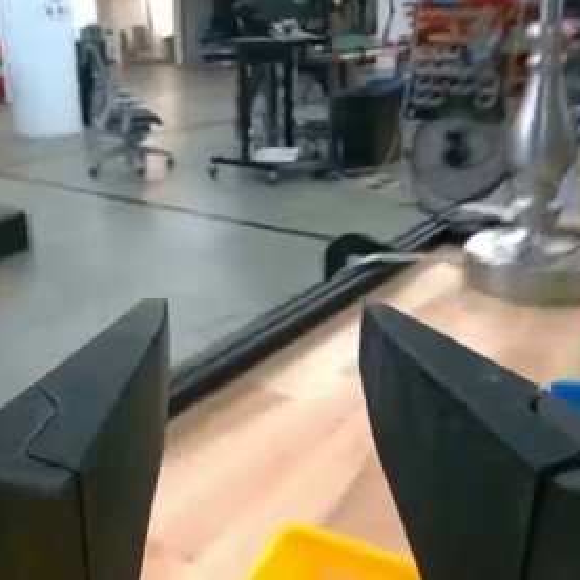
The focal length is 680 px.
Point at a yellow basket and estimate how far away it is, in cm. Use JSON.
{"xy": [312, 555], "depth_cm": 28.6}
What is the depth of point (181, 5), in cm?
539.9
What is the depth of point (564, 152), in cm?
63.7
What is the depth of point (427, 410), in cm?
8.0
